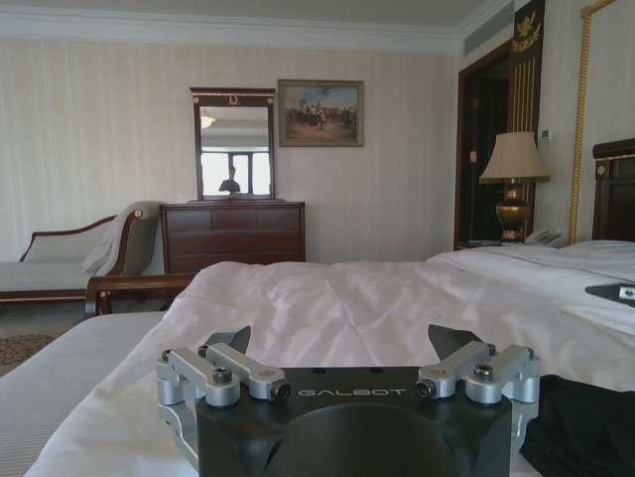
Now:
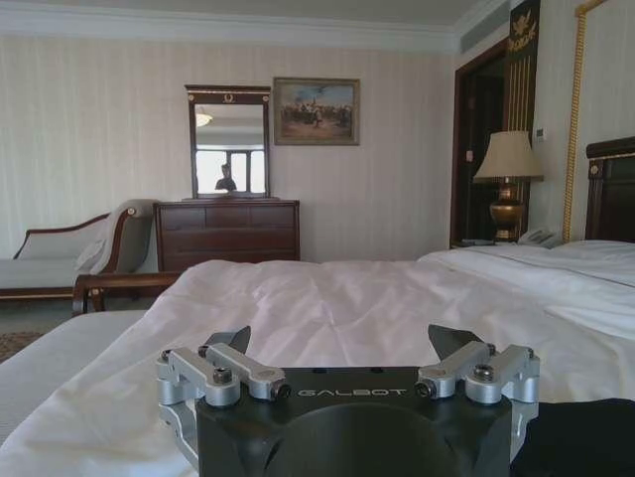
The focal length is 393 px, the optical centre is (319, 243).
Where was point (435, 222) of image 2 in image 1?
[439, 222]
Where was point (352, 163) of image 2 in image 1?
[357, 164]
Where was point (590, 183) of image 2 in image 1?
[597, 183]
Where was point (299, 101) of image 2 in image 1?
[303, 103]
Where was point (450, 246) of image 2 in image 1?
[456, 247]
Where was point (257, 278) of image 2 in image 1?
[271, 279]
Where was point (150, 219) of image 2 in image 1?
[155, 221]
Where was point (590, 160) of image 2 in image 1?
[597, 160]
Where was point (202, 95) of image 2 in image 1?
[207, 98]
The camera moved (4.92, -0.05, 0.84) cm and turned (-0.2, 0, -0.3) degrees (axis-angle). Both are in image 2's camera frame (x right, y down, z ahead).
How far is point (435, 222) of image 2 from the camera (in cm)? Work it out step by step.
In image 1: (439, 222)
Lens distortion: small
With the camera's turn undone = (439, 222) rotated by (0.2, 0, 0.3) degrees = (439, 221)
Parallax in x = 439 - 435 = 4 px, too small to triangulate
Depth ~ 395.8 cm
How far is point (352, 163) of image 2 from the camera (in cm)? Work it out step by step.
In image 1: (357, 164)
Lens distortion: small
With the camera's turn undone = (357, 164) rotated by (0.2, 0, 0.3) degrees = (357, 163)
Parallax in x = 357 - 352 = 5 px, too small to triangulate
Depth ~ 377.6 cm
